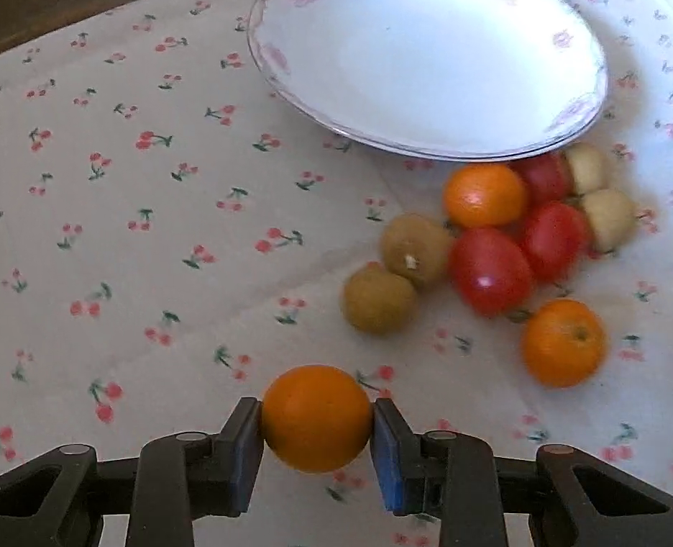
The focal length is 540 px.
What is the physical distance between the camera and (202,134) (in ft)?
0.817

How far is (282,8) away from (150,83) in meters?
0.082

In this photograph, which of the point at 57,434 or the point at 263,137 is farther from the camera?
the point at 263,137

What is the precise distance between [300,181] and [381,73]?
78 millimetres

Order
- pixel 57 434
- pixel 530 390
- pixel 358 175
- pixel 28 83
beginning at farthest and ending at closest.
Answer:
pixel 28 83 → pixel 358 175 → pixel 530 390 → pixel 57 434

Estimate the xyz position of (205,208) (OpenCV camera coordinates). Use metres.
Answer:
(-0.056, -0.028, 0.227)

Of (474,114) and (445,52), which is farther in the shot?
(445,52)

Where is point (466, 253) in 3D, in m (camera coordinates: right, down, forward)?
(0.048, -0.007, 0.197)

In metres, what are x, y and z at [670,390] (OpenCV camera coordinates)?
(0.144, 0.049, 0.195)

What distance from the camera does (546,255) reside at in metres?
0.202

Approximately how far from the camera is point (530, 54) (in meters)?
0.272

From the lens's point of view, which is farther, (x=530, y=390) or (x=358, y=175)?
(x=358, y=175)

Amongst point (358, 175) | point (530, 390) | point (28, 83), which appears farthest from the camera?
point (28, 83)

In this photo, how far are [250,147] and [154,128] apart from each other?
52mm

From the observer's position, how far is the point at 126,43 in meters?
0.282

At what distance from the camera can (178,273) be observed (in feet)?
0.688

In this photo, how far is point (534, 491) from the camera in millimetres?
91

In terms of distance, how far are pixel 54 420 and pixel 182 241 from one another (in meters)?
0.090

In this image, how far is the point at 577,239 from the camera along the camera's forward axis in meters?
0.204

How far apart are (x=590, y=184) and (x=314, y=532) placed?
18.5 cm

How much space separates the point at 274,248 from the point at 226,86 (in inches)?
4.18

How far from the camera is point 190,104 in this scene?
259 millimetres

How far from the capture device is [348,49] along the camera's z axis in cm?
26.9
